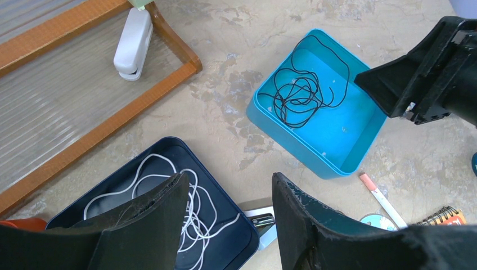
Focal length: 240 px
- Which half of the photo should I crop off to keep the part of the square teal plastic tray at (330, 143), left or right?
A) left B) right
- A)
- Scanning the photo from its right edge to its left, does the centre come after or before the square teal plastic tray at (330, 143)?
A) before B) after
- B)
